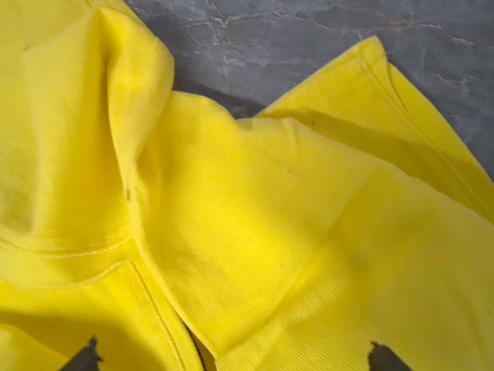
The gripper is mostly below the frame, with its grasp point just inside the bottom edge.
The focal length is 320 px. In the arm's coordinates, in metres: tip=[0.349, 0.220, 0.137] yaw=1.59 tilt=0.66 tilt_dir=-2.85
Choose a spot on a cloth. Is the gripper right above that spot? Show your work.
Cloth: at (16, 202)
Spot straight below the gripper: (260, 311)
Error right in the image ≈ -0.172 m
Error up in the image ≈ 0.059 m
Image right, in the arm's axes = (cos(yaw), sin(yaw)) = (cos(1.59), sin(1.59)) = (-0.019, 1.000)
Image up, in the arm's axes = (-sin(yaw), cos(yaw)) = (-1.000, -0.019)
Move = error right × image right + error up × image up = -0.172 × (-0.019, 1.000) + 0.059 × (-1.000, -0.019) = (-0.056, -0.173) m
Goal = tip + move = (0.349, 0.220) + (-0.056, -0.173) = (0.293, 0.047) m
Length of the move = √((-0.056)² + (-0.173)²) = 0.182 m
Lined up (within 0.02 m)? 0.182 ≥ 0.02, so no
